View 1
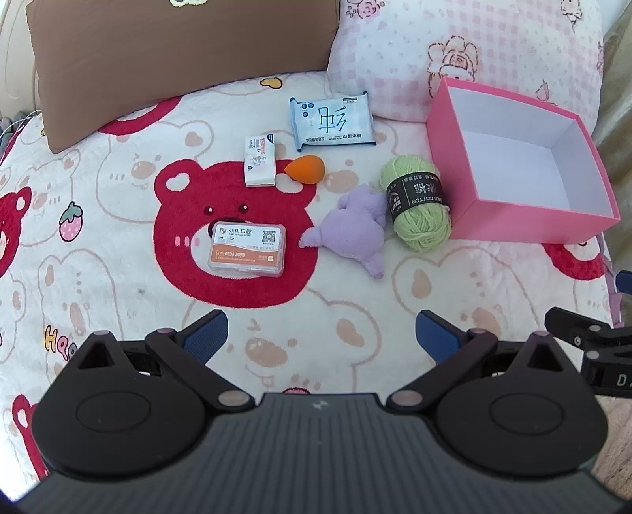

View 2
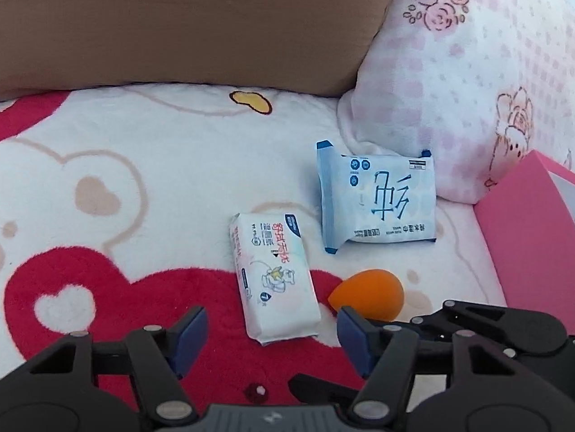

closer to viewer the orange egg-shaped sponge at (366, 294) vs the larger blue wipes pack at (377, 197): The orange egg-shaped sponge
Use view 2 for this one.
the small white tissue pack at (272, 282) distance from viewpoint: 19.5 centimeters
